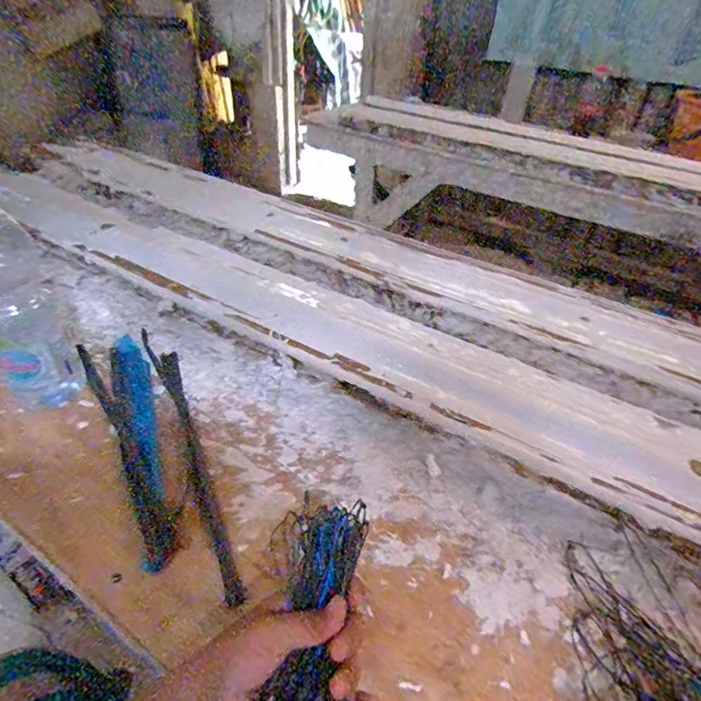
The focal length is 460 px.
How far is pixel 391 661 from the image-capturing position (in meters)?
0.323

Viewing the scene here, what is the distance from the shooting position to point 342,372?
1.627 feet

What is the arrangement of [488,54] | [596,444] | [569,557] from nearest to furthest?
[569,557] < [596,444] < [488,54]

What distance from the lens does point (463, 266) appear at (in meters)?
0.677

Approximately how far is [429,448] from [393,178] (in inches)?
48.68

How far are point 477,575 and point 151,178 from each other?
0.942 m

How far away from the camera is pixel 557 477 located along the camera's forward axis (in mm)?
409

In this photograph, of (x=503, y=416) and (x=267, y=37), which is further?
(x=267, y=37)

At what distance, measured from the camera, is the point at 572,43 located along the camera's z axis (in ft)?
6.157

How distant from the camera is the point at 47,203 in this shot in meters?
0.785

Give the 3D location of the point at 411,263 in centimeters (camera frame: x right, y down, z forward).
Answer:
(9.1, -12.9, 67.7)

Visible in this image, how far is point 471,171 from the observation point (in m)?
1.364

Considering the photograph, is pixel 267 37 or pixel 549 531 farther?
pixel 267 37

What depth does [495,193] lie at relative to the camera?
1376 millimetres

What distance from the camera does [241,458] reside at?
17.83 inches

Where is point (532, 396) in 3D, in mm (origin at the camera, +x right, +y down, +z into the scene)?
(183, 46, 462)

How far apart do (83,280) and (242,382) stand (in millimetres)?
323

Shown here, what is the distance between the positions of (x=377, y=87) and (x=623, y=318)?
1.816 metres

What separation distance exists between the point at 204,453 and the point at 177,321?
220 millimetres

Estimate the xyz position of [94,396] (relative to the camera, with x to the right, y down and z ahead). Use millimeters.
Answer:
(-279, 50, 500)

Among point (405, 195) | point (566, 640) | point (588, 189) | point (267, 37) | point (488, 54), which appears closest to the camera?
point (566, 640)

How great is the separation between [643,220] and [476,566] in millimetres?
1140

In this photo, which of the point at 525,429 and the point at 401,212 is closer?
the point at 525,429
